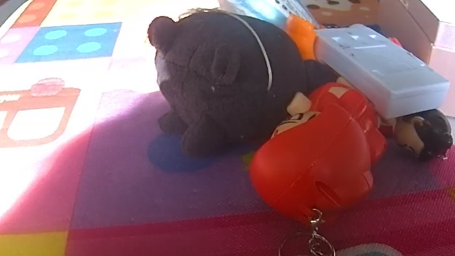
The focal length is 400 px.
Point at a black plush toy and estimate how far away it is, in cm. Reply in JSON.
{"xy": [230, 73], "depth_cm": 18.5}
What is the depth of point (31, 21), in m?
0.432
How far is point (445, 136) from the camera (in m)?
0.198
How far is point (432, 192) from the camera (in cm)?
19.3
